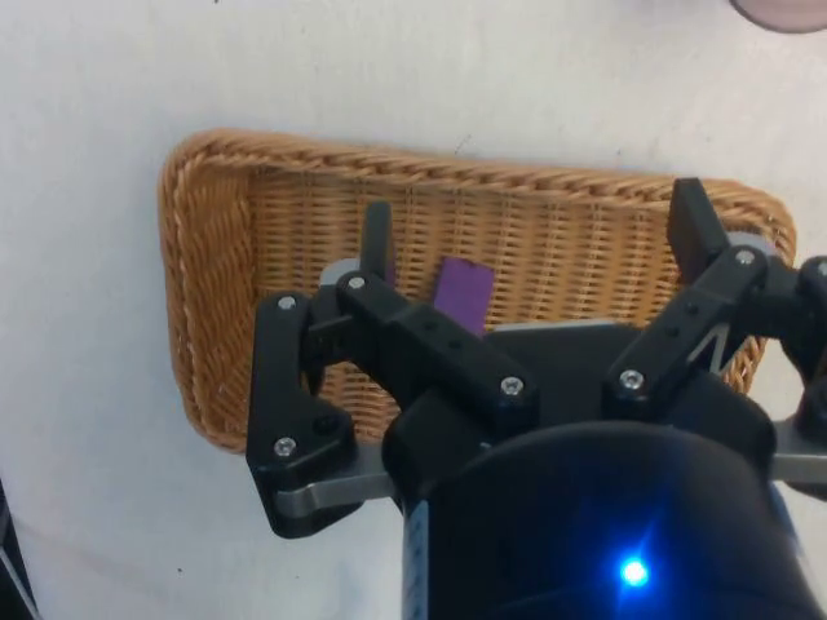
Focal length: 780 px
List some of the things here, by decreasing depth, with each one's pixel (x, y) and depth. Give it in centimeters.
purple block: [464, 288]; 43.1 cm
brown wicker basket: [246, 217]; 42.0 cm

